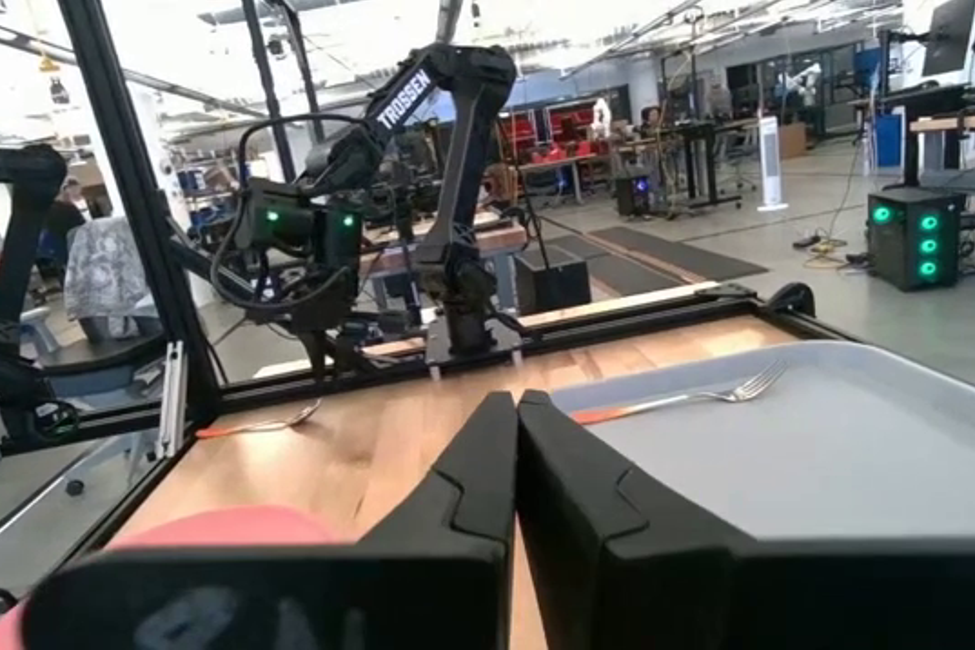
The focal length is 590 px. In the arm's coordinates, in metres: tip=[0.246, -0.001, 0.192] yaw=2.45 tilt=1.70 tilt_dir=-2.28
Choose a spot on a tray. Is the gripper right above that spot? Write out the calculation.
Tray: at (876, 451)
Where the gripper would land: below the picture
Error right in the picture: about 0.255 m
Error up in the picture: about 0.291 m
Picture right, in the arm's axes = (cos(yaw), sin(yaw)) = (cos(2.45), sin(2.45)) = (-0.770, 0.638)
Picture up, in the arm's axes = (-sin(yaw), cos(yaw)) = (-0.638, -0.770)
Move = error right * picture right + error up * picture up = 0.255 * (-0.770, 0.638) + 0.291 * (-0.638, -0.770) = (-0.382, -0.061) m
Target = tip + move = (0.246, -0.001) + (-0.382, -0.061) = (-0.136, -0.062) m
Length of the move = sqrt((-0.382)^2 + (-0.061)^2) = 0.387 m
Lined up (within 0.02 m)? 0.387 >= 0.02, so no
